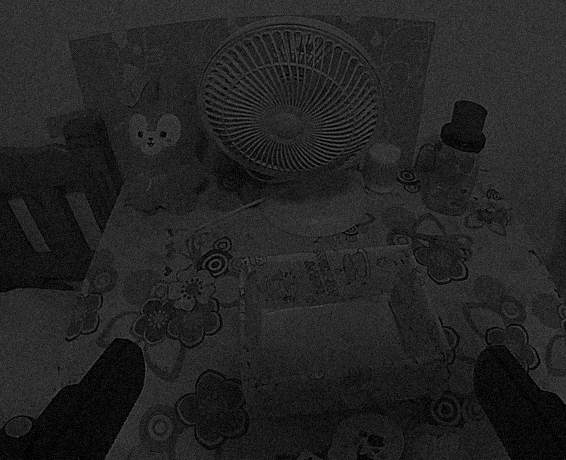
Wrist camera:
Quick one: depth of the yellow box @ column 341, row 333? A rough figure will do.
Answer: 0.47m
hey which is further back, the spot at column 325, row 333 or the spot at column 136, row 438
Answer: The spot at column 325, row 333
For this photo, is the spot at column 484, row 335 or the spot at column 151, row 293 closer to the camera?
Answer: The spot at column 484, row 335
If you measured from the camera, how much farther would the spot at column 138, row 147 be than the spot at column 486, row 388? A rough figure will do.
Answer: 0.49m
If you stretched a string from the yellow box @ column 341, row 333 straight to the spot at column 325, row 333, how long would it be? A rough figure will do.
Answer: 0.02m
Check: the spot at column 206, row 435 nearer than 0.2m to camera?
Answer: No
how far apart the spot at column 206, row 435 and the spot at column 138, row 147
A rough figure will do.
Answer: 0.43m
